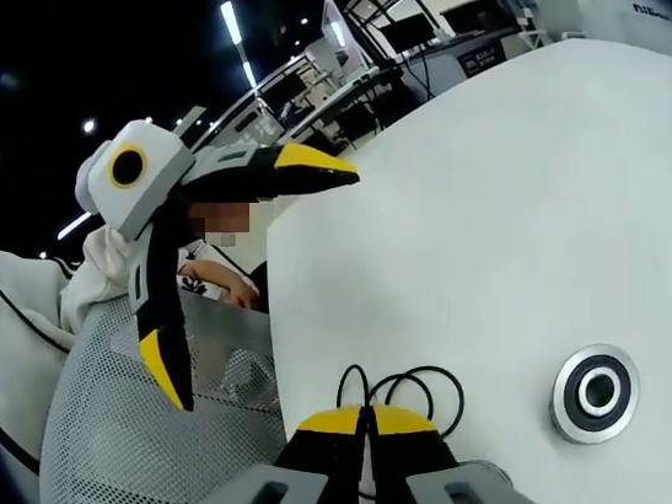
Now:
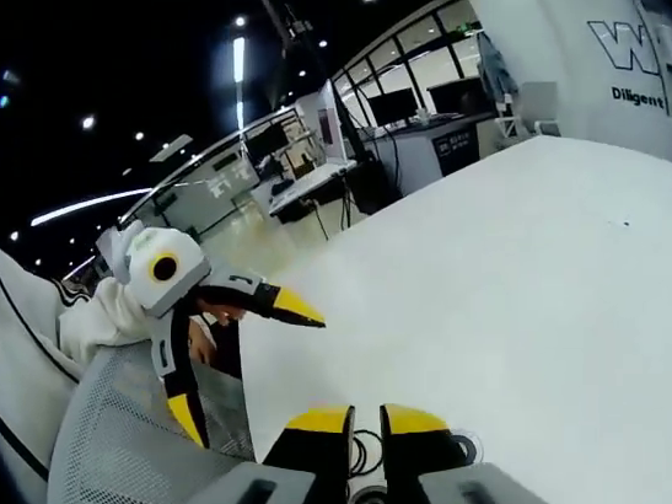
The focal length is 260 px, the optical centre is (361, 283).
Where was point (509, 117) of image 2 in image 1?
[532, 31]
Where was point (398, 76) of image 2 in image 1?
[406, 6]
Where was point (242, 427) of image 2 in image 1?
[273, 375]
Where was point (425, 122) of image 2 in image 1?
[446, 42]
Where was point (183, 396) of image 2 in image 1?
[154, 333]
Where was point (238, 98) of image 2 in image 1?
[243, 58]
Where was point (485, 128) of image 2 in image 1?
[510, 42]
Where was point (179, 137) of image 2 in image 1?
[192, 109]
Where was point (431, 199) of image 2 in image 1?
[472, 90]
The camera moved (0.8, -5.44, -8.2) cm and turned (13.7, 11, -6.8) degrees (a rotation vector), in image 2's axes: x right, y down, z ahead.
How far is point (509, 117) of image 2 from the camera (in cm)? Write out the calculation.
Same point in image 1: (532, 31)
Lens distortion: too large to triangulate
Depth by eye ≈ 164.3 cm
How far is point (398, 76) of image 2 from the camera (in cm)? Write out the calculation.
Same point in image 1: (406, 6)
Lens distortion: too large to triangulate
Depth by eye ≈ 329.2 cm
